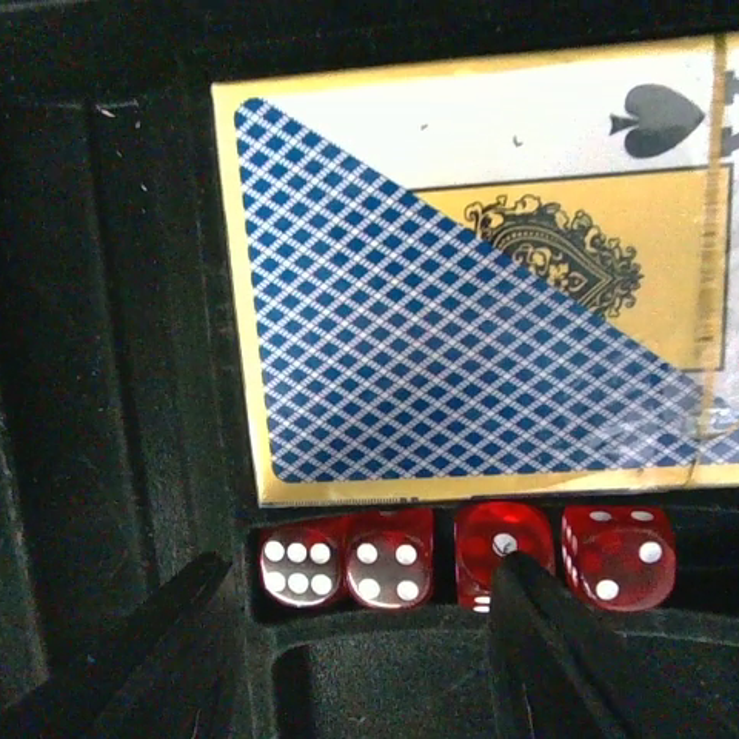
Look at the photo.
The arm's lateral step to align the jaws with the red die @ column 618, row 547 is 4.4 centimeters to the right.
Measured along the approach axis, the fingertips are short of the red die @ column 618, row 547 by 0.9 centimeters.
